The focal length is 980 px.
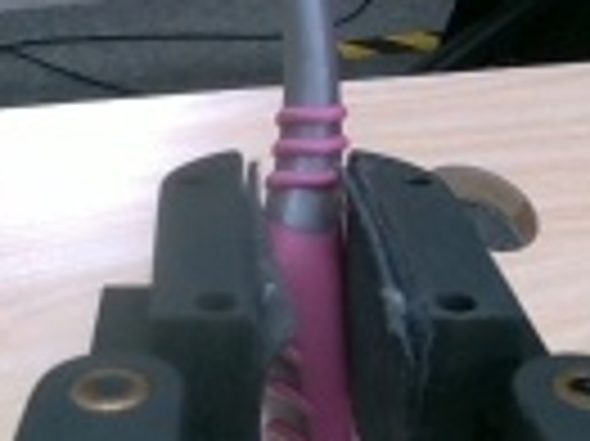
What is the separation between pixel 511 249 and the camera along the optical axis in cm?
38.8

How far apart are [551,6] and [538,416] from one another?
143.3 cm

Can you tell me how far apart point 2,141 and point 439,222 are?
29.5 cm

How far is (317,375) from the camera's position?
0.097 metres

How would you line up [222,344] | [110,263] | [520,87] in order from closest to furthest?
[222,344] → [110,263] → [520,87]

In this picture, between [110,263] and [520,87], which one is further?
[520,87]

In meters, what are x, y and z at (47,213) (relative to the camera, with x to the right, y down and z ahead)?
(-0.087, -0.002, 0.338)

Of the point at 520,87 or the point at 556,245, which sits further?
the point at 520,87

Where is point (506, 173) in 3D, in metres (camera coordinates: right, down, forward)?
(0.088, -0.020, 0.420)

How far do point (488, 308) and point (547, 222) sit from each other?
1.097 ft

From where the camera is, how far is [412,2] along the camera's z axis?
190.2cm

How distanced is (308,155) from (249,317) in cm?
2.6

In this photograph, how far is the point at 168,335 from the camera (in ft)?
0.254

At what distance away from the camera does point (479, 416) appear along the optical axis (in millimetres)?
81

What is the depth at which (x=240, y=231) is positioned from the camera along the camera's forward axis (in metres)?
0.090

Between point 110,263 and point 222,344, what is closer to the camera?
point 222,344

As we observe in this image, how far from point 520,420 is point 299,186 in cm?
3.5

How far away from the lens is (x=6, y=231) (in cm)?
32.6

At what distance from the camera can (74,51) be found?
5.082 ft

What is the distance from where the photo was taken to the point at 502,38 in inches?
55.59

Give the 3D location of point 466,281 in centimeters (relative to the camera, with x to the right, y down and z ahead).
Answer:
(1.4, 0.5, 8.3)

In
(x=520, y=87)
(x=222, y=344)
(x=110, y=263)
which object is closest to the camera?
(x=222, y=344)
